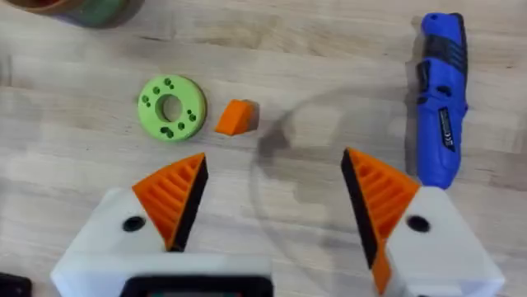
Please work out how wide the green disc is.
91mm
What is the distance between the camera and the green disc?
396mm
